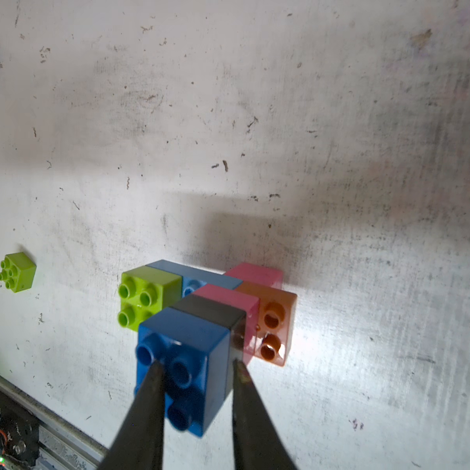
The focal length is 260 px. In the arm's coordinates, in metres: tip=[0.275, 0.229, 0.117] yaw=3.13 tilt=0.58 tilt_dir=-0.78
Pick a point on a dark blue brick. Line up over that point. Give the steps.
Dark blue brick: at (183, 354)
Going straight down, the gripper lands at: (201, 378)
Gap right in the image ≈ -0.007 m
Gap up in the image ≈ 0.007 m
Image right, in the arm's axes = (cos(yaw), sin(yaw)) = (cos(3.13), sin(3.13)) = (-1.000, 0.012)
Image up, in the arm's axes = (-sin(yaw), cos(yaw)) = (-0.012, -1.000)
Move = gap right × image right + gap up × image up = -0.007 × (-1.000, 0.012) + 0.007 × (-0.012, -1.000) = (0.007, -0.007) m
New position = tip + move = (0.275, 0.229) + (0.007, -0.007) = (0.282, 0.222) m
Distance to move = √(0.007² + (-0.007)²) = 0.010 m
Lined up to begin with (within 0.02 m)? 0.010 < 0.02, so yes
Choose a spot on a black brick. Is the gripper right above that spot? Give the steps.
Black brick: at (210, 313)
Going straight down, the gripper lands at: (201, 378)
Gap right in the image ≈ -0.009 m, ignoring height (the point only appears right of the landing spot because of the viewpoint)
Gap up in the image ≈ 0.012 m
Image right, in the arm's axes = (cos(yaw), sin(yaw)) = (cos(3.13), sin(3.13)) = (-1.000, 0.012)
Image up, in the arm's axes = (-sin(yaw), cos(yaw)) = (-0.012, -1.000)
Move = gap right × image right + gap up × image up = -0.009 × (-1.000, 0.012) + 0.012 × (-0.012, -1.000) = (0.009, -0.012) m
New position = tip + move = (0.275, 0.229) + (0.009, -0.012) = (0.284, 0.217) m
Distance to move = √(0.009² + (-0.012)²) = 0.015 m
Lined up (within 0.02 m)? 0.015 < 0.02, so yes
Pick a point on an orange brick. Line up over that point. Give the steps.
Orange brick: at (275, 320)
Going straight down, the gripper lands at: (201, 378)
Gap right in the image ≈ 0.015 m
Gap up in the image ≈ -0.001 m
Image right, in the arm's axes = (cos(yaw), sin(yaw)) = (cos(3.13), sin(3.13)) = (-1.000, 0.012)
Image up, in the arm's axes = (-sin(yaw), cos(yaw)) = (-0.012, -1.000)
Move = gap right × image right + gap up × image up = 0.015 × (-1.000, 0.012) + (-0.001) × (-0.012, -1.000) = (-0.015, 0.001) m
New position = tip + move = (0.275, 0.229) + (-0.015, 0.001) = (0.260, 0.230) m
Distance to move = √((-0.015)² + 0.001²) = 0.015 m
Lined up to begin with (within 0.02 m)? 0.015 < 0.02, so yes
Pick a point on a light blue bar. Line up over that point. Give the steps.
Light blue bar: at (191, 273)
Going straight down, the gripper lands at: (201, 378)
Gap right in the image ≈ -0.045 m
Gap up in the image ≈ 0.015 m
Image right, in the arm's axes = (cos(yaw), sin(yaw)) = (cos(3.13), sin(3.13)) = (-1.000, 0.012)
Image up, in the arm's axes = (-sin(yaw), cos(yaw)) = (-0.012, -1.000)
Move = gap right × image right + gap up × image up = -0.045 × (-1.000, 0.012) + 0.015 × (-0.012, -1.000) = (0.045, -0.016) m
New position = tip + move = (0.275, 0.229) + (0.045, -0.016) = (0.320, 0.213) m
Distance to move = √(0.045² + (-0.016)²) = 0.048 m
Lined up to begin with (within 0.02 m)? 0.048 ≥ 0.02, so no
